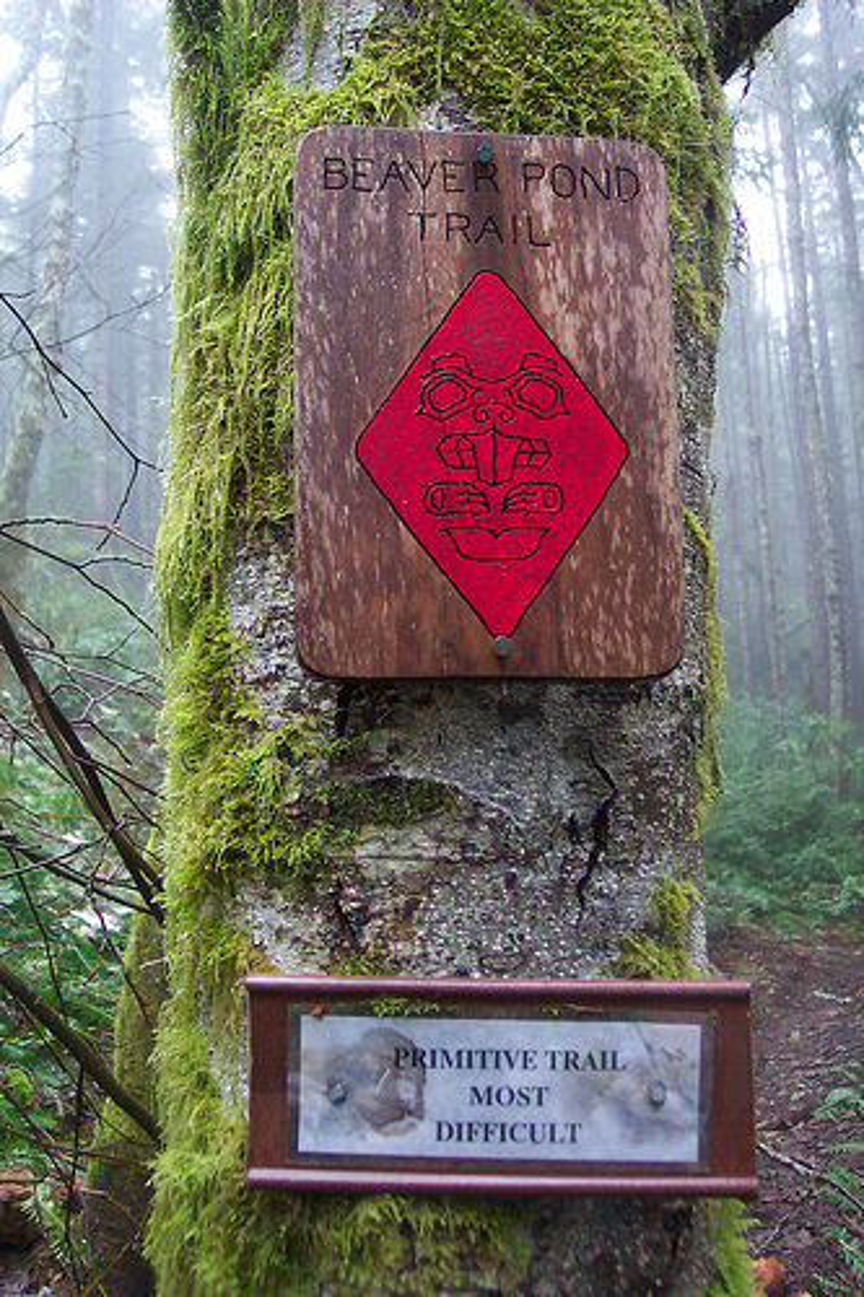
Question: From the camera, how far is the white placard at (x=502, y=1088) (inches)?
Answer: The estimated depth of the white placard at (x=502, y=1088) from the camera is 20.6 in.

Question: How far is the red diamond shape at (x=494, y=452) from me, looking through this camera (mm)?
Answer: Measured from the camera, the red diamond shape at (x=494, y=452) is 558 mm away.

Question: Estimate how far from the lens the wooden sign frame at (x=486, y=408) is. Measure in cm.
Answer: The wooden sign frame at (x=486, y=408) appears at a camera distance of 55.9 cm.

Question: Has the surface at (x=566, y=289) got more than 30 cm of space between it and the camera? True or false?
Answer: true

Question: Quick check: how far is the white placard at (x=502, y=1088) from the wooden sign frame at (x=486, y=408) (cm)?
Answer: Going straight from the white placard at (x=502, y=1088) to the wooden sign frame at (x=486, y=408) covers 32.3 cm.

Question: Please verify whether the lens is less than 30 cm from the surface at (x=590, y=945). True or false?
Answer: false

